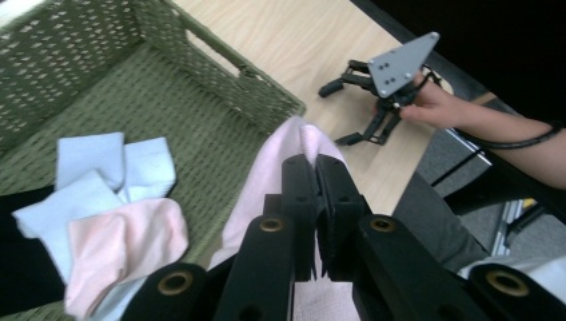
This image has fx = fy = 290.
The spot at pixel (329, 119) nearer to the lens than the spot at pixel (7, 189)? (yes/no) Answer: no
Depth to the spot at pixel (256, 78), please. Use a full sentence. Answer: The spot at pixel (256, 78) is at a depth of 327 mm.
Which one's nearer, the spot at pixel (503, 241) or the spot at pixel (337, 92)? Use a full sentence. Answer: Between the spot at pixel (503, 241) and the spot at pixel (337, 92), the lens is nearest to the spot at pixel (337, 92).
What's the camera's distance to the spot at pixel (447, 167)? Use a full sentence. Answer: The z-distance from the camera to the spot at pixel (447, 167) is 1376 mm.
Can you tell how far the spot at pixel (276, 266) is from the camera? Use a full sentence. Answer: The estimated depth of the spot at pixel (276, 266) from the camera is 58 mm.
